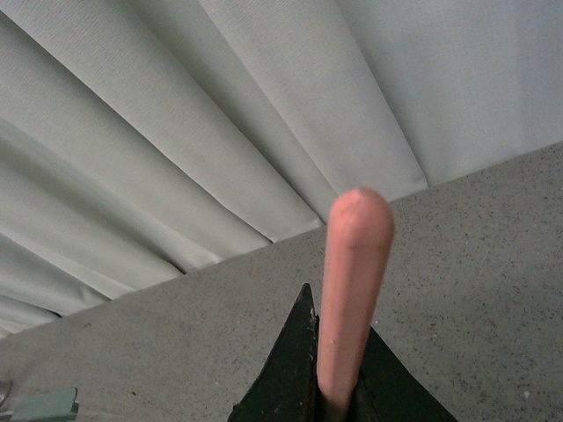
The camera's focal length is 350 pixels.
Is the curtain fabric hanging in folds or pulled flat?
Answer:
Hanging in folds
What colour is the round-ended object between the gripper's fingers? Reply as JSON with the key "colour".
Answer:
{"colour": "pink"}
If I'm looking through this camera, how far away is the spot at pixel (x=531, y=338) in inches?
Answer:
~10.9 inches
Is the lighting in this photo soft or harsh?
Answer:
Soft and fairly dim
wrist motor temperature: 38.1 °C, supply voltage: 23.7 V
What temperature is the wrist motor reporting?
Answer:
The wrist motor is reporting 38.1 °C.
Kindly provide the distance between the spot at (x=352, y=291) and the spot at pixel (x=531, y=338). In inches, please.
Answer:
~11.9 inches
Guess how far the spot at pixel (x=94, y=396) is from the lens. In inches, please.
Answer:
~21.2 inches
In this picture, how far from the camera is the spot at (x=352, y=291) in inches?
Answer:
~2.2 inches
